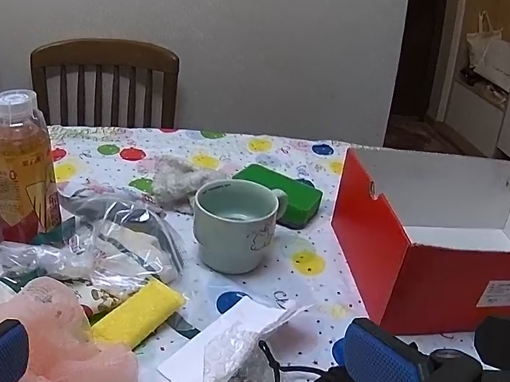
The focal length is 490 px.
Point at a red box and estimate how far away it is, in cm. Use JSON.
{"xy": [481, 262], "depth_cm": 37.3}
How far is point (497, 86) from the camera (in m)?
2.455
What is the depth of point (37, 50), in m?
1.313
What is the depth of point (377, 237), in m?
0.443
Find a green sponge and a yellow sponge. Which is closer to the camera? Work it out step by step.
Green sponge: at (302, 197), depth ≈ 58.8 cm
Yellow sponge: at (153, 303), depth ≈ 42.8 cm
Compare the depths: 42.8 < 58.8
Closer: yellow sponge
